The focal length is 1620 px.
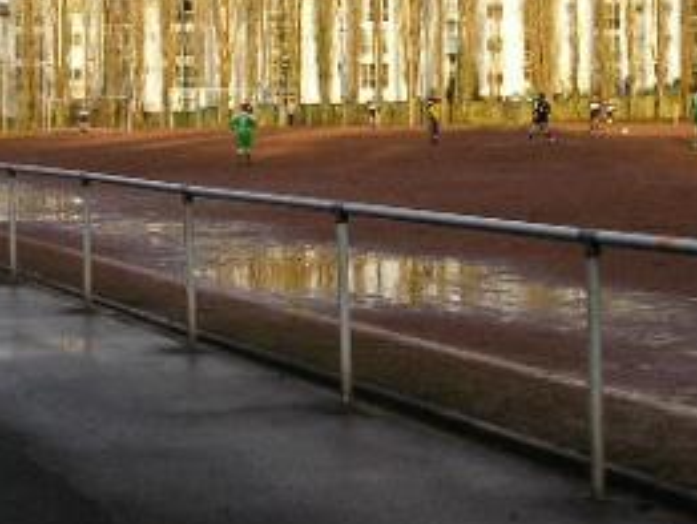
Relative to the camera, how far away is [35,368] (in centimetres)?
897

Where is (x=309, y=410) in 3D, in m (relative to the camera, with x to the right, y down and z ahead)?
(-0.19, 0.70, 7.74)

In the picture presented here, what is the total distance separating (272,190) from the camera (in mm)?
27674

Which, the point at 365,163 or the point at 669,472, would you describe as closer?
the point at 669,472

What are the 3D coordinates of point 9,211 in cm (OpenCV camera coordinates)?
(-298, -44, 1407)

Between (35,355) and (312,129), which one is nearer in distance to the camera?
(35,355)

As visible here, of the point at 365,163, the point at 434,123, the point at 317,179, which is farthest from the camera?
the point at 434,123

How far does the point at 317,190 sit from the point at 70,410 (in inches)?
839

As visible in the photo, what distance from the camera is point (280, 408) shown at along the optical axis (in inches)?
307

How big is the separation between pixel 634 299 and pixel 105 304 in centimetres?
479

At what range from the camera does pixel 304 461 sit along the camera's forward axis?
21.8 feet

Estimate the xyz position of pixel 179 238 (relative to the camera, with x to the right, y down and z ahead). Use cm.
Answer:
(-161, -23, 1534)

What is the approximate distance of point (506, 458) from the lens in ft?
21.9

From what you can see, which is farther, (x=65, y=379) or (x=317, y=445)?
(x=65, y=379)

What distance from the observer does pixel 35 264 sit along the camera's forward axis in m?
14.3

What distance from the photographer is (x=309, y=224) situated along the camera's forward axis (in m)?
20.2

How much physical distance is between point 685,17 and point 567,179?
45887 mm

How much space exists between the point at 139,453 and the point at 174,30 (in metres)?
68.0

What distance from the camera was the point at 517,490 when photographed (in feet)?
20.1

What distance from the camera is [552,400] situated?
7913mm

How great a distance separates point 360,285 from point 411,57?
60.2 meters

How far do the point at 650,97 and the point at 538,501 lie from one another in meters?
73.2

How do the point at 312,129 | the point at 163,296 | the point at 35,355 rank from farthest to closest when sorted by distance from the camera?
the point at 312,129 → the point at 163,296 → the point at 35,355
